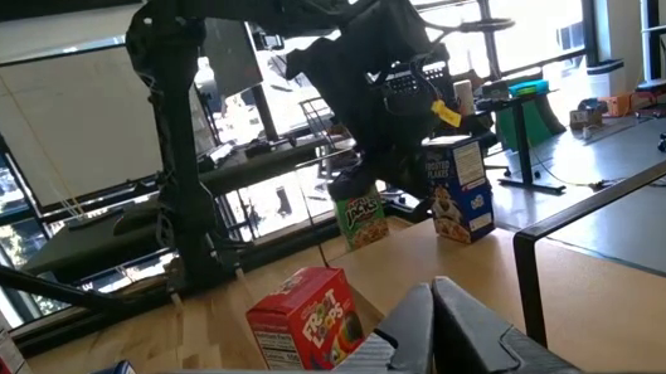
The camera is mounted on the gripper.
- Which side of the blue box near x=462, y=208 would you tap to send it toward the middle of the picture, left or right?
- right
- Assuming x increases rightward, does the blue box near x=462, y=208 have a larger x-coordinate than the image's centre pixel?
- yes
